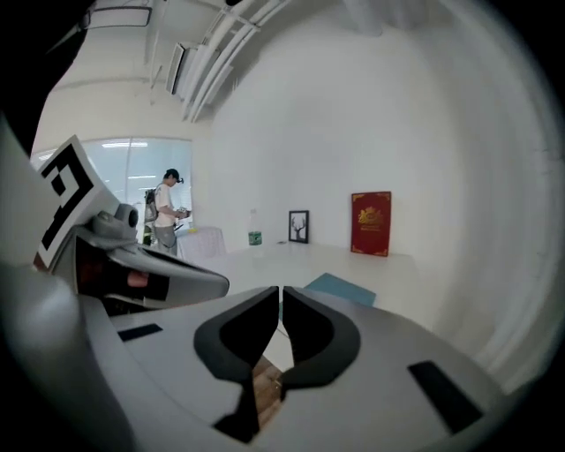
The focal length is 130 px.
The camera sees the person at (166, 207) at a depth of 51.6in.
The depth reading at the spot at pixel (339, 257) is 20.9in.
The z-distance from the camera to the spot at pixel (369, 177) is 20.4in.
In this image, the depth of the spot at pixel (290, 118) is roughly 30.6in.
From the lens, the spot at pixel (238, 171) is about 51.5in away.
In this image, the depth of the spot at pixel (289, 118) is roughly 30.8in.
